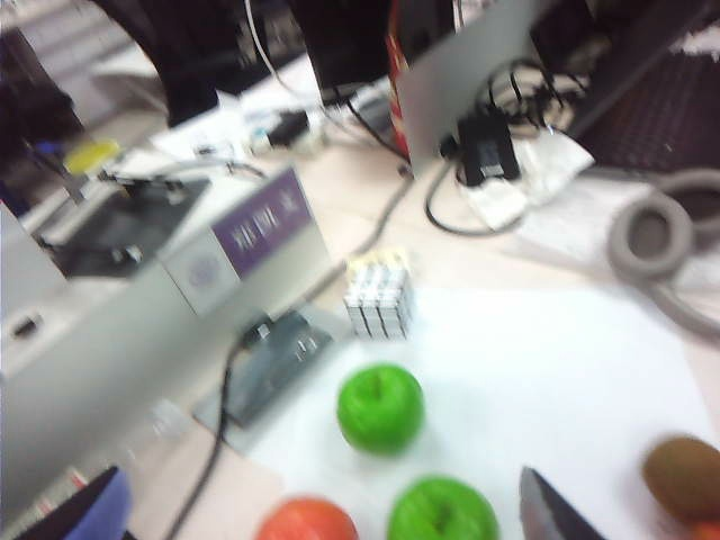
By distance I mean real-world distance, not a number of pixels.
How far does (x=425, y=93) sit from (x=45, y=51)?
11.981 ft

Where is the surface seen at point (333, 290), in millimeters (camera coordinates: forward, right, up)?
(646, -46, -25)

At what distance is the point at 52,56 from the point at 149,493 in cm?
385.6

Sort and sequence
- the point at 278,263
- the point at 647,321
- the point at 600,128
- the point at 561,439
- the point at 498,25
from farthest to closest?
the point at 498,25
the point at 600,128
the point at 278,263
the point at 647,321
the point at 561,439

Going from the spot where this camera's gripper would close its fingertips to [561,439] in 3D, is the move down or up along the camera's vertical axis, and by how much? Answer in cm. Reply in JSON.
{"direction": "down", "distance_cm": 10.6}

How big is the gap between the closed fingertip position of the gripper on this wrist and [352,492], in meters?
0.386

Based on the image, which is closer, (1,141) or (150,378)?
(150,378)

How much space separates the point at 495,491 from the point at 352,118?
73.4 cm

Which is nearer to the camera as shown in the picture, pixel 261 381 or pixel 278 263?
pixel 261 381

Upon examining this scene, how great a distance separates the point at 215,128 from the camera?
109.3 cm

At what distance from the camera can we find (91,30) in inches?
138.79

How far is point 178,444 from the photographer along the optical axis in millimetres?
527

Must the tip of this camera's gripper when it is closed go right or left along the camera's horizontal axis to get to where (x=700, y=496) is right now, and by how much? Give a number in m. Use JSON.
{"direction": "right", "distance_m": 0.232}

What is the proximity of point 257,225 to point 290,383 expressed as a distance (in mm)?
174

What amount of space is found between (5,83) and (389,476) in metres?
3.341

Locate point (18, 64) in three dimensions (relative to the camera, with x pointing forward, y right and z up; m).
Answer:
(3.300, -2.272, 1.340)

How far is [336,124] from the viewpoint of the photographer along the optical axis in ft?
3.139

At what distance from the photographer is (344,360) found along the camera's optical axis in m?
0.559

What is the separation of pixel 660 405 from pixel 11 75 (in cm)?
403.7

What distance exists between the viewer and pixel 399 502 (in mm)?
369

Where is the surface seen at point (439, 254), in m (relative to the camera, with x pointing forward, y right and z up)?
(0.649, 0.089, 0.021)

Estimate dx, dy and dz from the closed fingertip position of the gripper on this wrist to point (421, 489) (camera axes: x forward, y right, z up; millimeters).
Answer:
(272, 46, -119)

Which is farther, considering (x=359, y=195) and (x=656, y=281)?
(x=359, y=195)

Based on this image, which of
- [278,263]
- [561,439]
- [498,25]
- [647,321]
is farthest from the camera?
[498,25]

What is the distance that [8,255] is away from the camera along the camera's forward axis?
505mm

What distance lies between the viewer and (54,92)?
9.953ft

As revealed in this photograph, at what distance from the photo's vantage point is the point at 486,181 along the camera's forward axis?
707 millimetres
